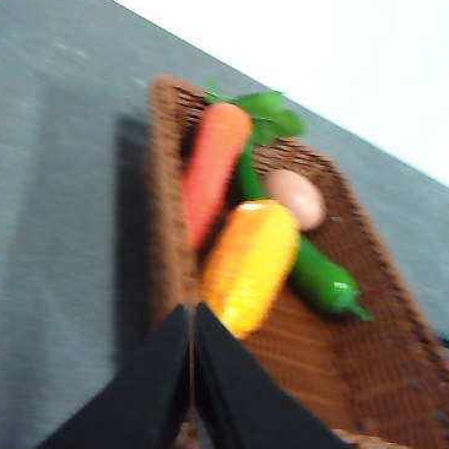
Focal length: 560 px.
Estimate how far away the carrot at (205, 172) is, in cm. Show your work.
Physical span ≈ 2.9 cm
Endpoints: (188, 166), (227, 181)
Span in pixels = sqrt((227 - 188)^2 + (181 - 166)^2) = 42 px
Distance from the camera = focal length * physical span / span in pixels = 560 * 2.9 / 42 = 38.7 cm
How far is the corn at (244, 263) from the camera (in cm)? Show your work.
Physical span ≈ 4.7 cm
Endpoints: (214, 248), (284, 283)
Span in pixels = sqrt((284 - 214)^2 + (283 - 248)^2) = 78 px
Distance from the camera = focal length * physical span / span in pixels = 560 * 4.7 / 78 = 33.7 cm
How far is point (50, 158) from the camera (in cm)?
38.4
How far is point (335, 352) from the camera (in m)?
0.372
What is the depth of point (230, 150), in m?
0.399
